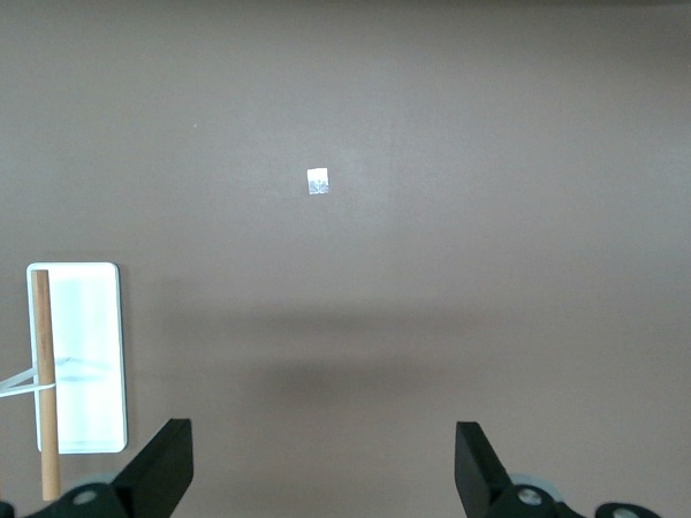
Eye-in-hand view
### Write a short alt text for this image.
Black gripper fingers in front of a mostly bare grey-brown surface with a white rectangular object and a wooden stick at the left.

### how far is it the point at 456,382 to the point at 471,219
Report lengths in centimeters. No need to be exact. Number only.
21

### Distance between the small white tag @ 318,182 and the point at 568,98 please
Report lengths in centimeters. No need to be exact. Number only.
33

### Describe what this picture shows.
A plain grey-brown surface has a small whitish square near the middle, a white rounded rectangular object and a wooden stick on the left, and two black gripper fingers at the bottom edge.

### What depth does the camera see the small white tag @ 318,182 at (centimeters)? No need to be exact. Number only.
55

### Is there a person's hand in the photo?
No, there is no hand in the photo.

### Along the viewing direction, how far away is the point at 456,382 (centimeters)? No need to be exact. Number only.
57

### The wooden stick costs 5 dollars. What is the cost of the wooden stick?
The wooden stick costs 5 dollars.

